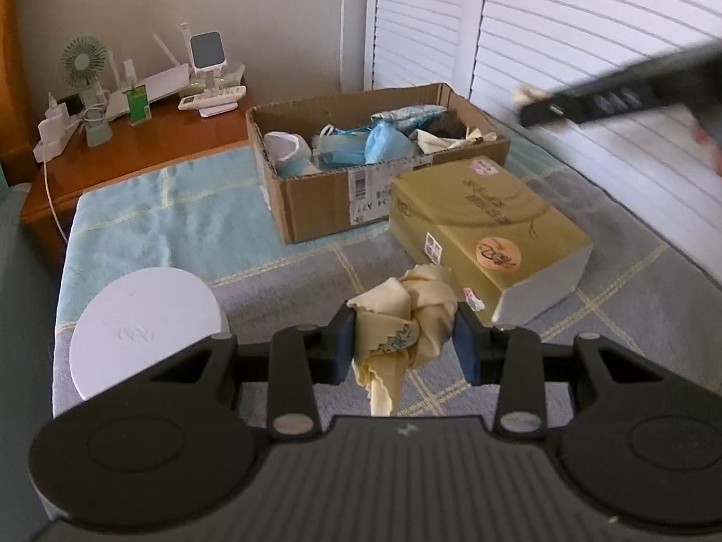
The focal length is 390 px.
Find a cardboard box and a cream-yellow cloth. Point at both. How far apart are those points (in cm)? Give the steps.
Cardboard box: at (513, 254), depth ≈ 23.7 cm
Cream-yellow cloth: at (406, 315), depth ≈ 13.8 cm
Offset in the image plane ≈ 6.9 cm
Depth offset = 23.7 - 13.8 = 9.9 cm
Total distance = √(offset in the image plane² + depth offset²) = √(6.9² + 9.9²) = 12.1 cm
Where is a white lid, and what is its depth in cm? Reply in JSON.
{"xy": [150, 313], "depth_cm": 16.9}
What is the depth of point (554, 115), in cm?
19.4
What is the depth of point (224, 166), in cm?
40.2
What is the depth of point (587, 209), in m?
0.37
